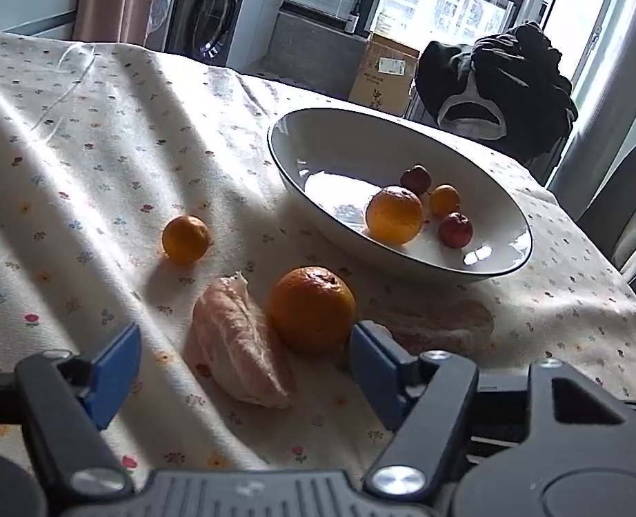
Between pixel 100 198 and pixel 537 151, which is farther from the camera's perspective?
pixel 537 151

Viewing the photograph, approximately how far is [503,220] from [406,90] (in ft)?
7.168

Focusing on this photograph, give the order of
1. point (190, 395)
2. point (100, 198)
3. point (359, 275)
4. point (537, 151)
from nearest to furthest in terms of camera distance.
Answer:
point (190, 395), point (100, 198), point (359, 275), point (537, 151)

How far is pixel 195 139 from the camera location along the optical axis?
356mm

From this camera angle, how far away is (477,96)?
1.200m

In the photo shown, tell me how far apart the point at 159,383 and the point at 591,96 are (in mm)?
1448

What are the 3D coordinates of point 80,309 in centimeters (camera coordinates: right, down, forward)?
(-10.6, 2.5, 21.4)

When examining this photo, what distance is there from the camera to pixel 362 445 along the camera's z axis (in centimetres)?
21.7

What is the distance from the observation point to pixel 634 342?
0.362 m

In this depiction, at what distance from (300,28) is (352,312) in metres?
2.715

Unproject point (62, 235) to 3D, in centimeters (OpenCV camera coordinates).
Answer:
(-12.7, -1.0, 23.4)

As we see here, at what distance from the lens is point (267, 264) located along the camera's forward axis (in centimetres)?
28.9

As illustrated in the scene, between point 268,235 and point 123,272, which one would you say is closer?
point 123,272

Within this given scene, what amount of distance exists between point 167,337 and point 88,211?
0.092m

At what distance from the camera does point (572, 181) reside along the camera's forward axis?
4.235 ft

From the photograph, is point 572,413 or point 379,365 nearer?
point 572,413

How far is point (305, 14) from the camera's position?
267.1 cm

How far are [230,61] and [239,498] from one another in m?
2.376

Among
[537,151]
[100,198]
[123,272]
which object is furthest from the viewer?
[537,151]

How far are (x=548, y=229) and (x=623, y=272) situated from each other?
696 mm

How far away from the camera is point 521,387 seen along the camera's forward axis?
0.303 ft

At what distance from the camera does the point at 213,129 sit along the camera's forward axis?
39.5 centimetres

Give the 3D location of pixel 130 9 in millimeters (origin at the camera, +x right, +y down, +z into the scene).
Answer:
(-470, -637, 1140)
